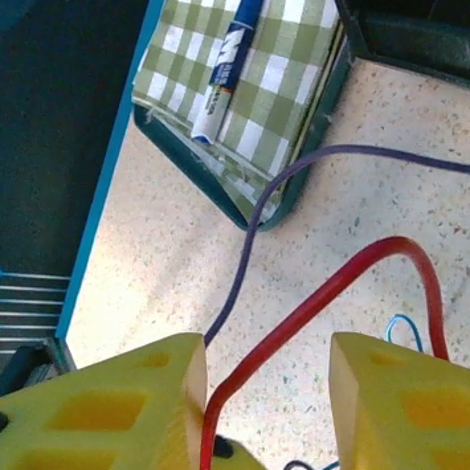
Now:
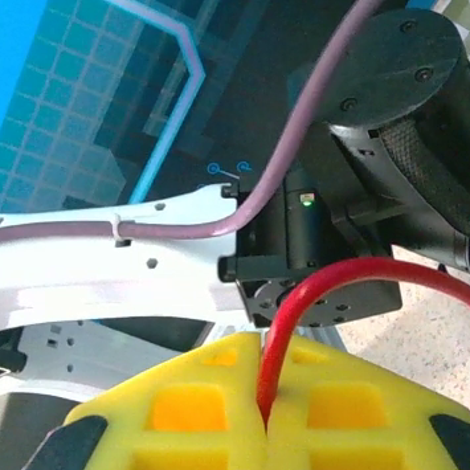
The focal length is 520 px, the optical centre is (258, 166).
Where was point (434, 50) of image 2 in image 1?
moved
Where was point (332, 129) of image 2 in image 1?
moved
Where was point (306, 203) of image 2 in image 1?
moved
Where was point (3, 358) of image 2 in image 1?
moved
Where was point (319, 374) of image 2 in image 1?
on the gripper
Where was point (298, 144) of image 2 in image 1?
moved
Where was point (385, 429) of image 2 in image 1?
on the gripper
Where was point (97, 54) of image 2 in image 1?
out of view
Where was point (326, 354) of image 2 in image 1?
on the gripper
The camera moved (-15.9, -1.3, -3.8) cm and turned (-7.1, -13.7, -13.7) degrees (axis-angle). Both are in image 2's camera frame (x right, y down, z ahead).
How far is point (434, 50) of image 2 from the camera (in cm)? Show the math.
Match in image 1: it moved, so can't triangulate
Depth ≈ 17.2 cm
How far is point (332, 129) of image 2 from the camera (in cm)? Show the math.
Match in image 1: it moved, so can't triangulate
Depth ≈ 17.8 cm
